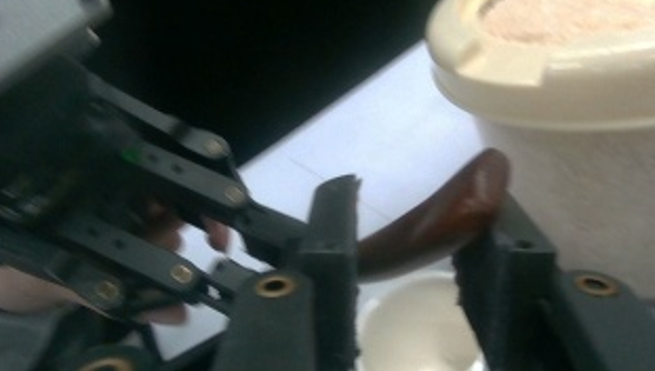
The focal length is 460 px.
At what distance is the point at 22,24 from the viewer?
13.9 cm

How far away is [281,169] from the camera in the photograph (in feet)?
1.723

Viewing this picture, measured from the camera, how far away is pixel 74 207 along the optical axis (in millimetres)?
163

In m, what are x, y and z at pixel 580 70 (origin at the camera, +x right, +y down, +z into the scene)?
(0.079, -0.036, 0.137)

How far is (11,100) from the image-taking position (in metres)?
0.150

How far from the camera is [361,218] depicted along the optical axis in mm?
388

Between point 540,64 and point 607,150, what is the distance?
0.040 meters

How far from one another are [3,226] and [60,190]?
0.019 meters

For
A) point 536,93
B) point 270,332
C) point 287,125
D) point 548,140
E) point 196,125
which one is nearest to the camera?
point 270,332

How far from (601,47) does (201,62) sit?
109.2cm

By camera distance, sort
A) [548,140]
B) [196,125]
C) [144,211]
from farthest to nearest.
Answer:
[196,125], [144,211], [548,140]

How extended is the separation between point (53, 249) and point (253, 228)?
0.205 ft

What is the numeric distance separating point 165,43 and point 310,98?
0.391 metres

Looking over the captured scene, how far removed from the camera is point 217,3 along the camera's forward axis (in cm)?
109.9

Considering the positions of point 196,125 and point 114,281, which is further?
point 196,125

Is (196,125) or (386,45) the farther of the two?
(386,45)

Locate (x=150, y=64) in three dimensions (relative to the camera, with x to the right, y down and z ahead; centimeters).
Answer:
(-40.0, -27.6, 107.7)

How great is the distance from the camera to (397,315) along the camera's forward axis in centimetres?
21.3

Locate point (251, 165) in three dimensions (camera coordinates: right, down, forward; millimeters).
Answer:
(-91, -25, 572)

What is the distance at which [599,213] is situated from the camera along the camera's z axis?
178mm

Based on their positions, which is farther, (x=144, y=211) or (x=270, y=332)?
(x=144, y=211)

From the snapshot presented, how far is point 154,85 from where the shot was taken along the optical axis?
42.98 inches

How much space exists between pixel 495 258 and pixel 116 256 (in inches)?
4.81
